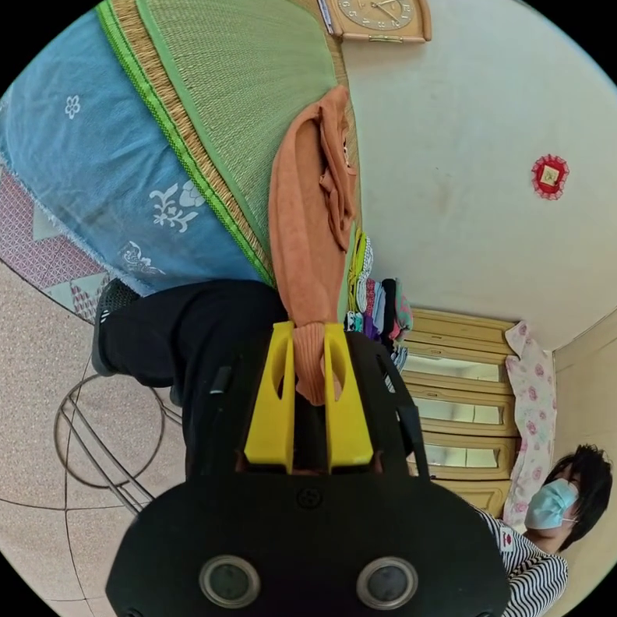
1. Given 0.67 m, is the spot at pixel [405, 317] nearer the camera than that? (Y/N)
N.
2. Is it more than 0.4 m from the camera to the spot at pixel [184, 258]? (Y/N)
N.
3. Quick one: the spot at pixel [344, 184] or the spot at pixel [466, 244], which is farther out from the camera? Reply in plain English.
The spot at pixel [466, 244], it's more distant.
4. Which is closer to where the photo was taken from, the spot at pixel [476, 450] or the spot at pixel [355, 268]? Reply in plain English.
The nearer one is the spot at pixel [355, 268].
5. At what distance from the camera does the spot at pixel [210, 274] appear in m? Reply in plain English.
Approximately 0.302 m.
